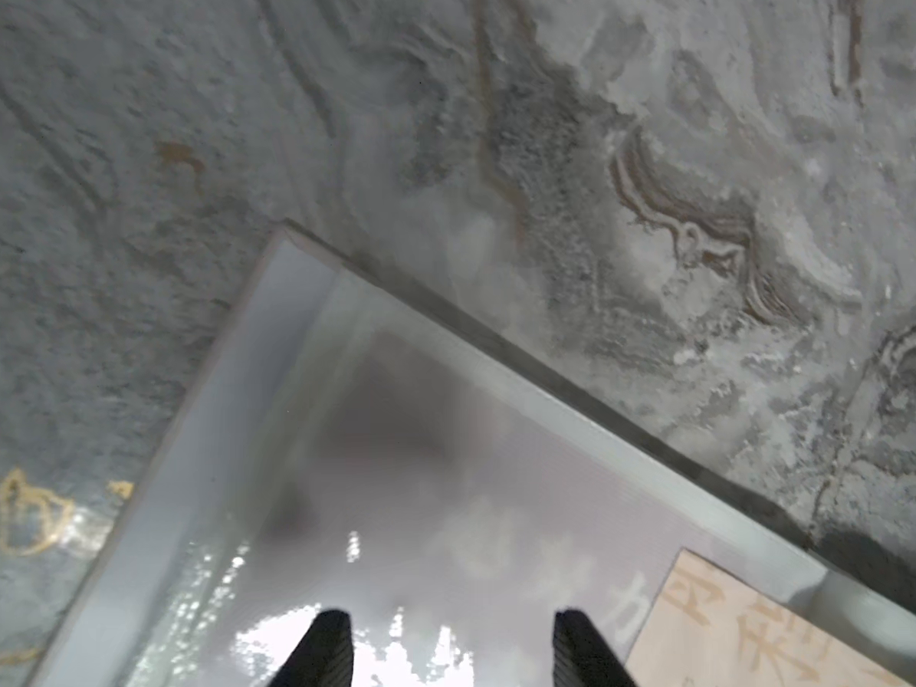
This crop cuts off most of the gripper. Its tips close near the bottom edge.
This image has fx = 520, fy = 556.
Measured from the fingertips, the glossy sleeve at (408,474) is four centimetres away.
